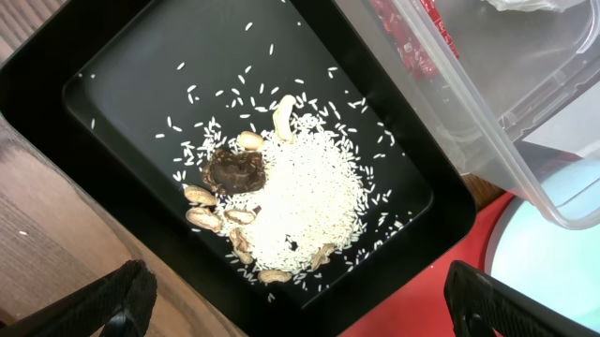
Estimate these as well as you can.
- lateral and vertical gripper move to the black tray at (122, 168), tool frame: 128 mm left / 23 mm down
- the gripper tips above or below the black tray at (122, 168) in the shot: below
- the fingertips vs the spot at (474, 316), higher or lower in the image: higher
